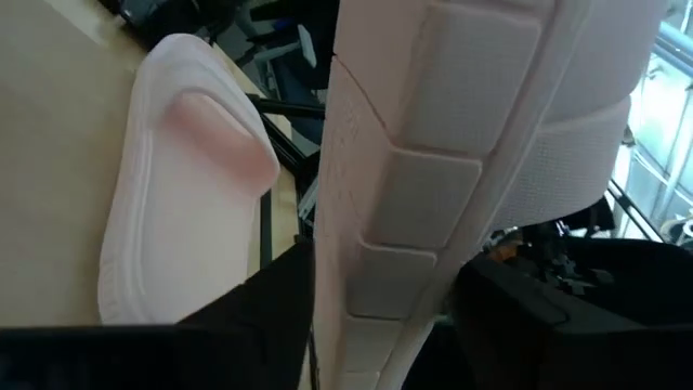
The 3D distance between the surface at (460, 144) and the surface at (305, 38) comes to 205.4cm.
Looking at the surface at (489, 191) and the surface at (61, 246), what sits nearer the lens is the surface at (489, 191).
Relative to the camera, the surface at (336, 372) sits at a depth of 10.6cm.
From where the picture was taken, the surface at (245, 179) is about 29.1cm away.
Along the camera's viewing axis, the surface at (460, 144) is 6.5cm out.
The z-distance from the camera to the surface at (305, 38) is 191.1cm.
